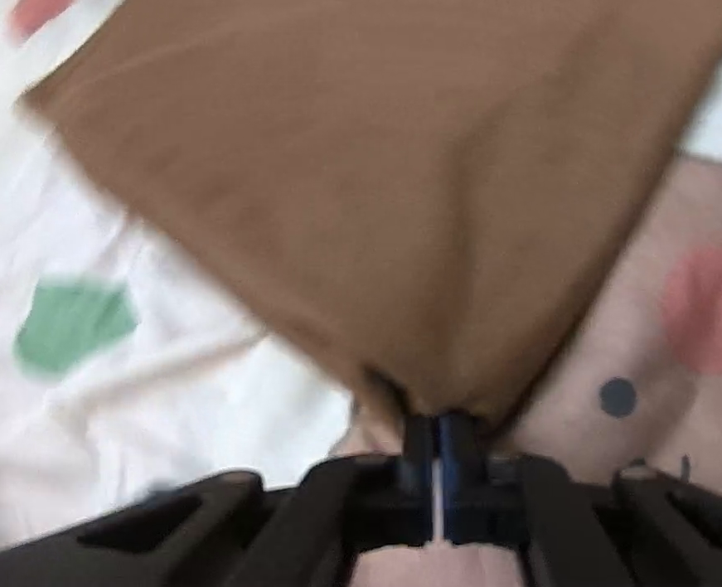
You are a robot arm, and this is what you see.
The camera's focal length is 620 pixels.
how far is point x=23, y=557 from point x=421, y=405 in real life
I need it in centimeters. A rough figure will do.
Straight-line distance, point x=421, y=405 to point x=23, y=557: 11 cm.
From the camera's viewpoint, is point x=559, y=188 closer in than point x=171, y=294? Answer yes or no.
yes
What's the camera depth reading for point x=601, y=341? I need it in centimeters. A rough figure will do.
The camera sees point x=601, y=341 at a depth of 16 cm.
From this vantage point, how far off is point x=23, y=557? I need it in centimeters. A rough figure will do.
The camera is separated from point x=23, y=557 by 7 cm.
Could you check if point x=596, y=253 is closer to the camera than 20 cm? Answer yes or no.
yes
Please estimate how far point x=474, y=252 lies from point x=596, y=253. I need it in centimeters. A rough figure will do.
In the real scene, point x=474, y=252 and point x=596, y=253 are separated by 4 cm, point to point.
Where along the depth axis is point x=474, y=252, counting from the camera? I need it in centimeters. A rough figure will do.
From the lens, point x=474, y=252 is about 18 cm away.
